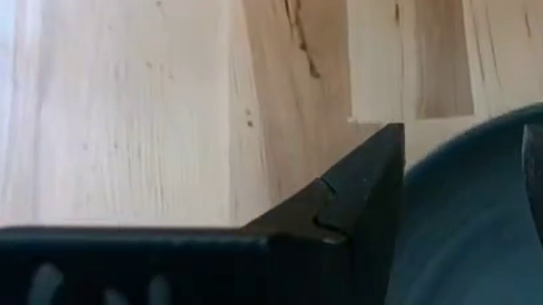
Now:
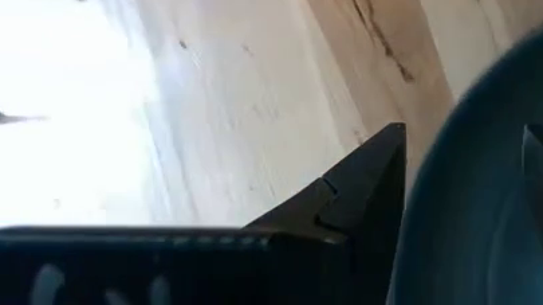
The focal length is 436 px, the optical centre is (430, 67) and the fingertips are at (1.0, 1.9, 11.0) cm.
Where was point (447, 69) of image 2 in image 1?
[353, 80]
